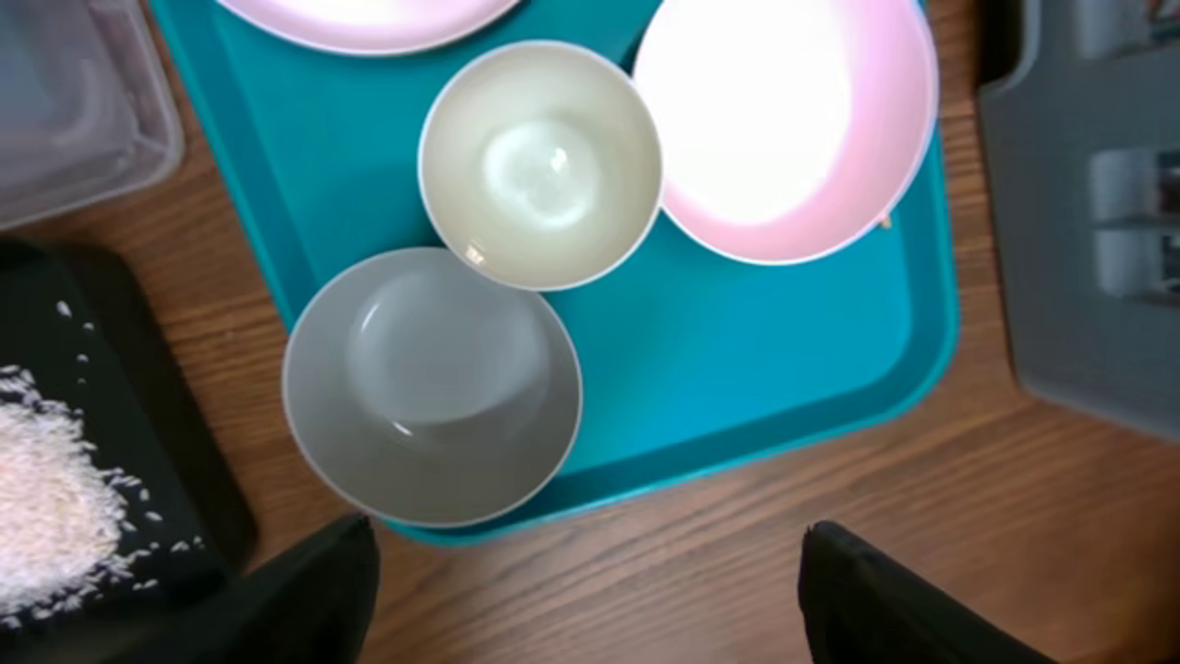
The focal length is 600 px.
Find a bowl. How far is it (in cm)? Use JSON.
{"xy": [432, 375], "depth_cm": 28.5}
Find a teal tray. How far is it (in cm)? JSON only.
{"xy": [751, 360], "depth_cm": 30.0}
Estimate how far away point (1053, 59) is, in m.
0.239
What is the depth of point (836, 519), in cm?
33.2
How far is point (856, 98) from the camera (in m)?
0.255
